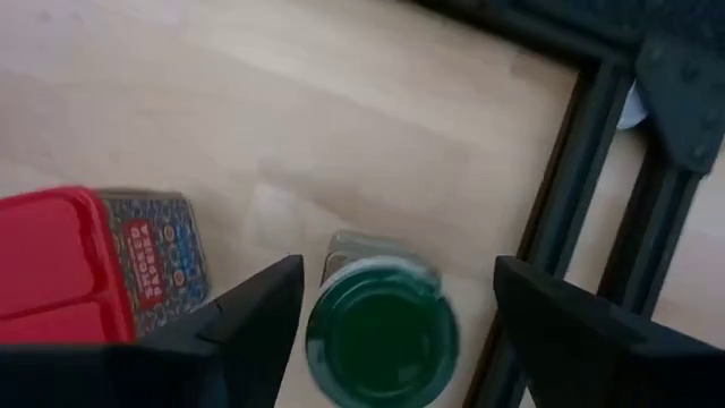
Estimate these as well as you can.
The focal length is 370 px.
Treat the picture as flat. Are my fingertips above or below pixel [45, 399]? above
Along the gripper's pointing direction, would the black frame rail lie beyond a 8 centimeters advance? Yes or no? yes
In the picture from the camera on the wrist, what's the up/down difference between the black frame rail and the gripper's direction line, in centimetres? up 7.0 centimeters
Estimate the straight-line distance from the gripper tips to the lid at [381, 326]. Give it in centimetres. roughly 1.9 centimeters
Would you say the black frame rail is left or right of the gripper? right
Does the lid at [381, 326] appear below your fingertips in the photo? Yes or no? yes
